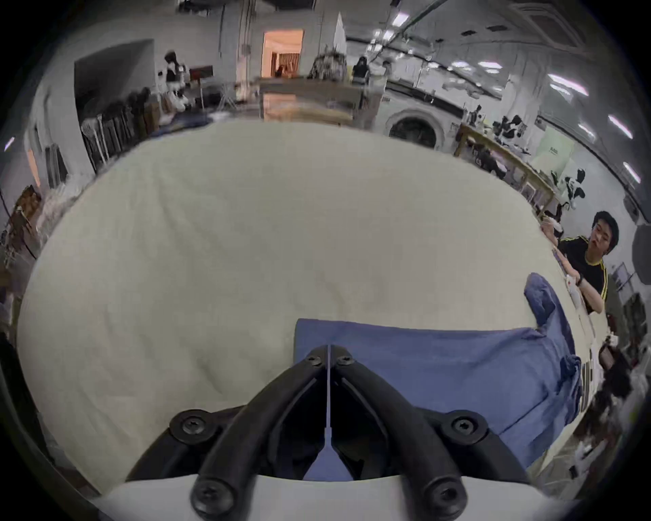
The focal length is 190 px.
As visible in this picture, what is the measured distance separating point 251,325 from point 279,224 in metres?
0.140

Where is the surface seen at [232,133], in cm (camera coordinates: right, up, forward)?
(-29.7, 40.7, 48.1)

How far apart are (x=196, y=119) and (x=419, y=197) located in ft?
2.791

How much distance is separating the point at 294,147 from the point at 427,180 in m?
0.359

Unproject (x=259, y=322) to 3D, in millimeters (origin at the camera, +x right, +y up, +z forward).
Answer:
(-69, -64, 188)

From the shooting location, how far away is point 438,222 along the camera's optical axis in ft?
1.078

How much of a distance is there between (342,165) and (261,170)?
0.588 ft

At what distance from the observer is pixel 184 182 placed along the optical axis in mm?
293

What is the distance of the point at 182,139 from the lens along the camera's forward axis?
436 mm

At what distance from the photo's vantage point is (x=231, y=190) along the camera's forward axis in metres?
0.293

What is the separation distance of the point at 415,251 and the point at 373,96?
4.184 feet

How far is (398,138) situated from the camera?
1122 millimetres

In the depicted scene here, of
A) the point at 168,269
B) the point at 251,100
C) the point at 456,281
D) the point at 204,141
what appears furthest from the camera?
the point at 251,100

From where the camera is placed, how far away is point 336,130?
60.0 centimetres

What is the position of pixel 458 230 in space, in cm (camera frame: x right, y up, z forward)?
(27.0, 6.2, 32.9)

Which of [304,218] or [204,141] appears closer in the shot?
[304,218]

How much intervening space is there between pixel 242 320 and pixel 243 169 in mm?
300

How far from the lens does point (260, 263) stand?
220 mm

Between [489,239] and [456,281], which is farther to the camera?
[489,239]

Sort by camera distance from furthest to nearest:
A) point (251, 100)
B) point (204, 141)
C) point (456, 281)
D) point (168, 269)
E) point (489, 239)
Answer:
point (251, 100), point (204, 141), point (489, 239), point (456, 281), point (168, 269)

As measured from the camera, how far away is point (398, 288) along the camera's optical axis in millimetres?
228

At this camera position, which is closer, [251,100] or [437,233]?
[437,233]

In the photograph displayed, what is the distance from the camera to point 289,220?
267mm
